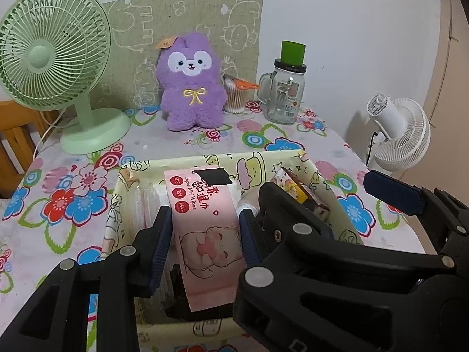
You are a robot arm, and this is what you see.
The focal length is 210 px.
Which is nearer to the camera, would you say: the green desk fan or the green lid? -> green desk fan
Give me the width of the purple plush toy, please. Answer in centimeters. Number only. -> 11.6
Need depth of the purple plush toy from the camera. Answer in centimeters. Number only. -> 39.2
